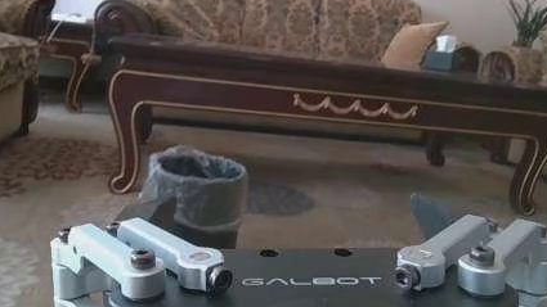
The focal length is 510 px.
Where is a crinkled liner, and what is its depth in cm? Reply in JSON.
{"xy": [207, 184], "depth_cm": 108.3}
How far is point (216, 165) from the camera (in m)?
1.28
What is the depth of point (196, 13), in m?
2.97
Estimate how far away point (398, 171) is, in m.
2.48
